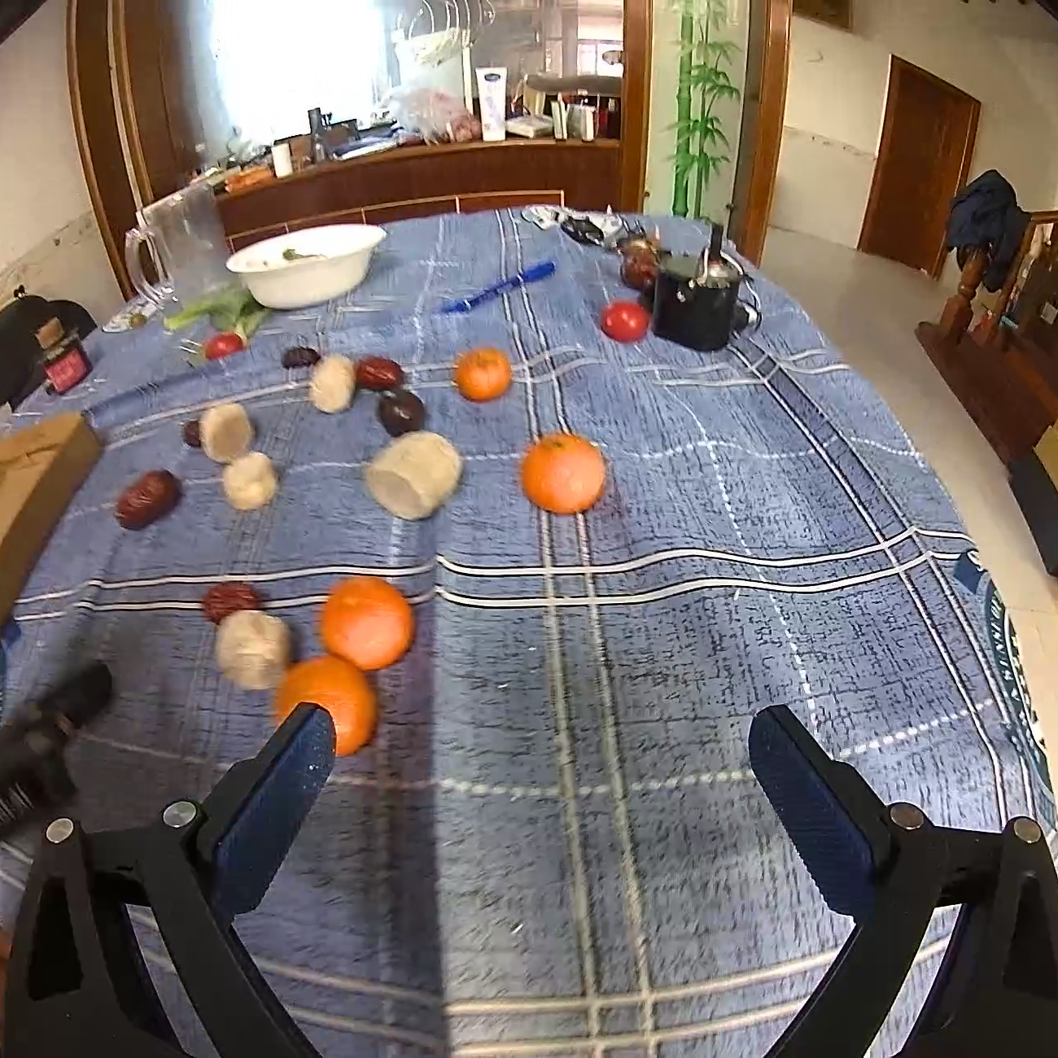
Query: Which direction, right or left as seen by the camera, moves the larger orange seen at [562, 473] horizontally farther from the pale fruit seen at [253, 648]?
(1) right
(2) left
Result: 1
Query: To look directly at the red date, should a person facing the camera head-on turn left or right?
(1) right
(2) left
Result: 1
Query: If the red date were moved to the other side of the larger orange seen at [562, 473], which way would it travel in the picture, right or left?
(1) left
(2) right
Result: 2
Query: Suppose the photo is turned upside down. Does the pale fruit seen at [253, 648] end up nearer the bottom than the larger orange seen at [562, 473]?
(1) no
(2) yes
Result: 1
